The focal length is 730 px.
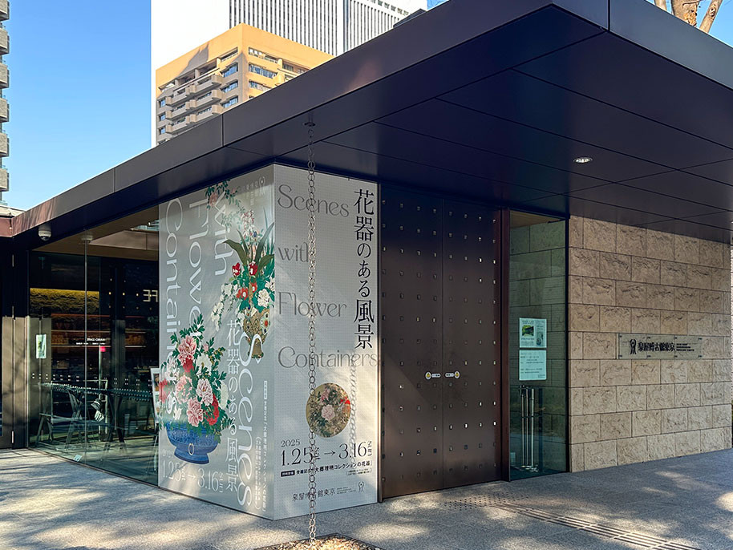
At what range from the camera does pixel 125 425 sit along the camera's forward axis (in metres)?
8.58

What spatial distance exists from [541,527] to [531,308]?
119 inches

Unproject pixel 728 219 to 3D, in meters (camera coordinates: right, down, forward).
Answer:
(4.47, -0.69, 8.79)

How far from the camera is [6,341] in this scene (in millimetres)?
10703

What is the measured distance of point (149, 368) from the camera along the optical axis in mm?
8080

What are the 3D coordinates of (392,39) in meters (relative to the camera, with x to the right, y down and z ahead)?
(0.15, -1.34, 4.16)

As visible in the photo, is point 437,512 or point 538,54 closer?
point 538,54

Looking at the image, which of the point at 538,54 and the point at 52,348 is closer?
the point at 538,54

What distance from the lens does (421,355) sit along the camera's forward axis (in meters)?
7.15

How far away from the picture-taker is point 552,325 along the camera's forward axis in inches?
335

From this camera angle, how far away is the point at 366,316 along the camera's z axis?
682 centimetres

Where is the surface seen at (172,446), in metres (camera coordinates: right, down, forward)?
(-2.00, 1.77, 7.52)

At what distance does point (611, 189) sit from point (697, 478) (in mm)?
3601

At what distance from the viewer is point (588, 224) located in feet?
29.4

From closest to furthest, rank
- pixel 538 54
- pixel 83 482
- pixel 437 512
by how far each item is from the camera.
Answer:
pixel 538 54, pixel 437 512, pixel 83 482

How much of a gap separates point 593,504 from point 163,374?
4.56 meters

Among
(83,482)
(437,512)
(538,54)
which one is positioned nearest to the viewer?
(538,54)

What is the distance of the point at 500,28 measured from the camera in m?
3.58

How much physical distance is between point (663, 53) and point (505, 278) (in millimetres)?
4316

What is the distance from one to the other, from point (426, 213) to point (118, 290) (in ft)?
13.2

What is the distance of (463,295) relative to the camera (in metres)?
7.59

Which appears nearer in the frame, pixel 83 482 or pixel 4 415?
pixel 83 482

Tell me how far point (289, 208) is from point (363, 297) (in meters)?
1.12
